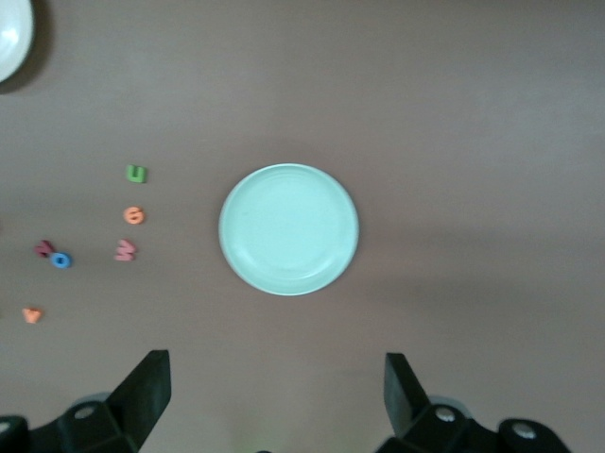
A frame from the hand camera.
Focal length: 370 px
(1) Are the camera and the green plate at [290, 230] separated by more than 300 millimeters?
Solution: yes
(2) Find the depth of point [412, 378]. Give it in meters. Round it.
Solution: ~0.13 meters
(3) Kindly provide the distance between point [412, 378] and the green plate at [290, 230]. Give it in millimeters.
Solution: ~435 millimeters
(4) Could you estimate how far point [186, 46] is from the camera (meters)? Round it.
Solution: ~0.50 meters
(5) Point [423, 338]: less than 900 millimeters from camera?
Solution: yes
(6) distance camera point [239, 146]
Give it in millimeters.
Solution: ~532 millimeters
